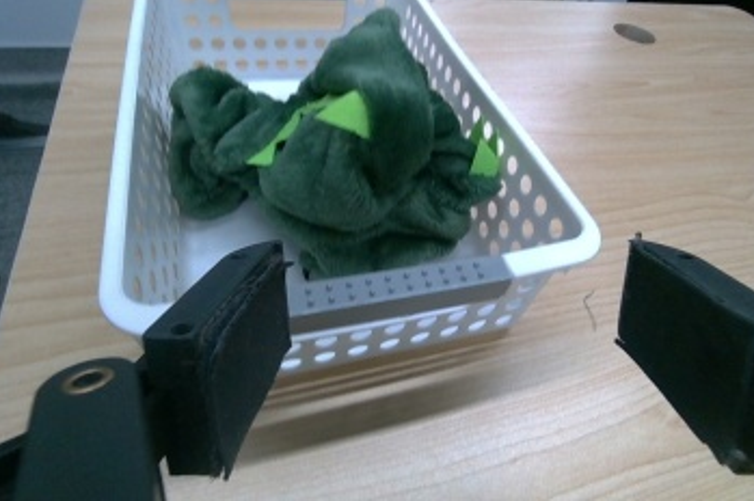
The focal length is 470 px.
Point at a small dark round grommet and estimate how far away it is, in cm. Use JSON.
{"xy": [629, 31], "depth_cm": 52.8}
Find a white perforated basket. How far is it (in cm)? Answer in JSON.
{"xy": [392, 312], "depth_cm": 15.5}
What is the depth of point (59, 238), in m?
0.231
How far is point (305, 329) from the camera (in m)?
0.148
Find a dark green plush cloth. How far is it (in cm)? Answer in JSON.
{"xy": [370, 199], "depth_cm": 17.5}
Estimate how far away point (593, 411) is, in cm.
21.3
